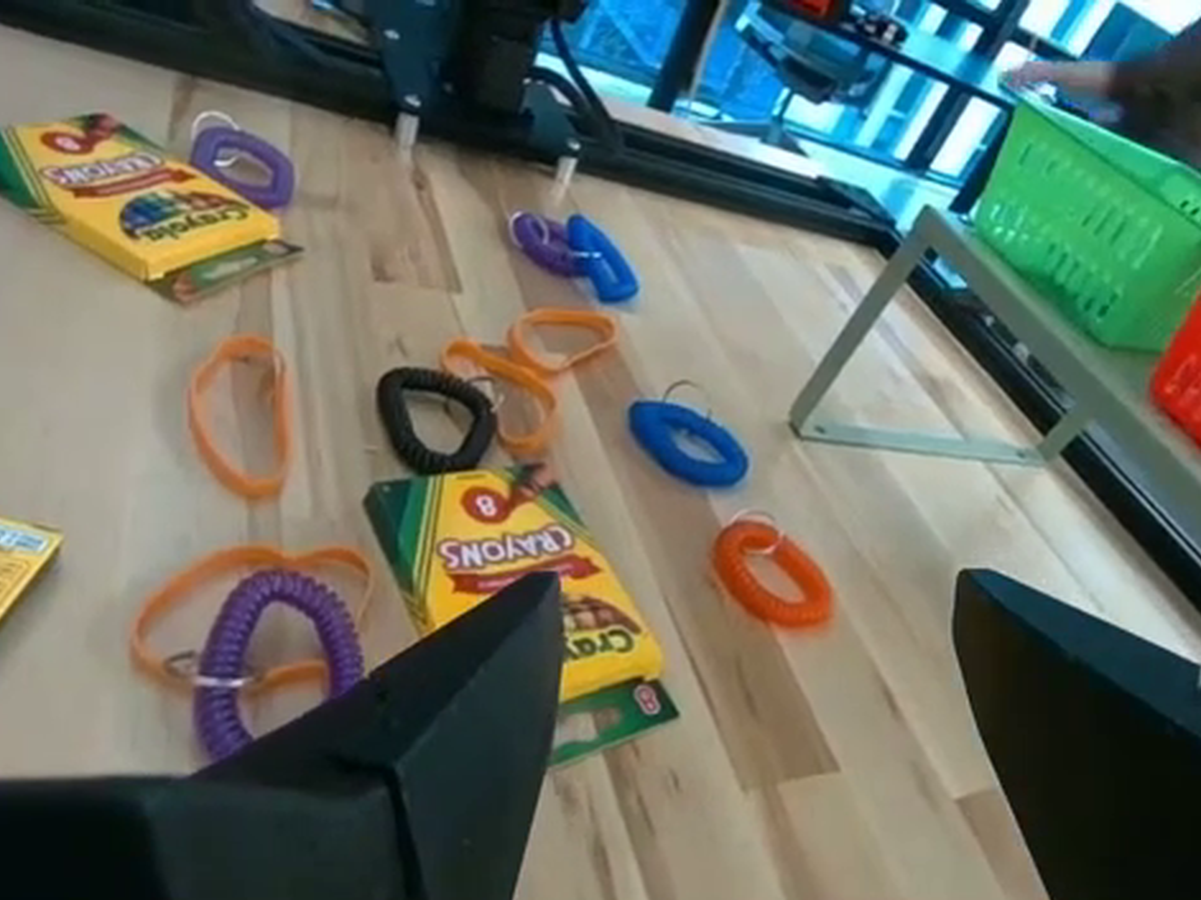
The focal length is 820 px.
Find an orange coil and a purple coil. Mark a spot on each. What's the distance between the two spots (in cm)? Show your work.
Orange coil: at (745, 539), depth ≈ 36.1 cm
Purple coil: at (269, 587), depth ≈ 23.4 cm
Difference in the image plane ≈ 14.5 cm
Depth difference = 36.1 - 23.4 = 12.7 cm
Straight-line distance = sqrt(difference in the image plane^2 + depth difference^2) = sqrt(14.5^2 + 12.7^2) = 19.3 cm
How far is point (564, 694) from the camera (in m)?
0.263
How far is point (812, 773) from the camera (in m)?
0.290
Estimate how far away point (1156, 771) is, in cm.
6.7
